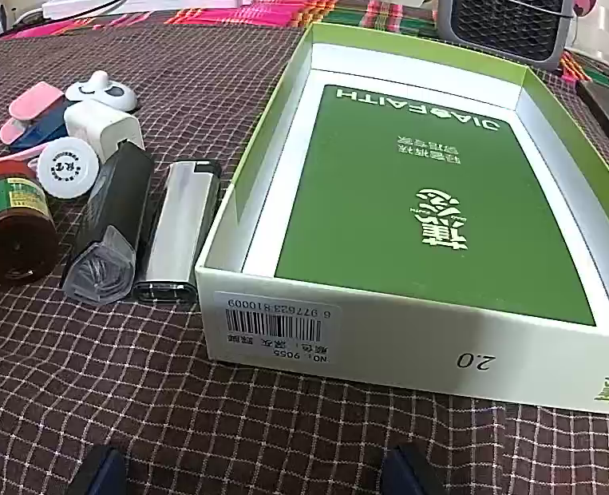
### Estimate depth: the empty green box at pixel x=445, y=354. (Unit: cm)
11.8

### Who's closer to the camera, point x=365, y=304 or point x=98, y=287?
point x=365, y=304

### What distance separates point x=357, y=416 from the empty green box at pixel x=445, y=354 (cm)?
2.9

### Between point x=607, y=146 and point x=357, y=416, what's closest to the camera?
point x=357, y=416

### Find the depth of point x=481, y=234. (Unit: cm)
18.7

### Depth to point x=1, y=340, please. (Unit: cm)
13.5

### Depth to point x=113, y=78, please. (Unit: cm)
31.2

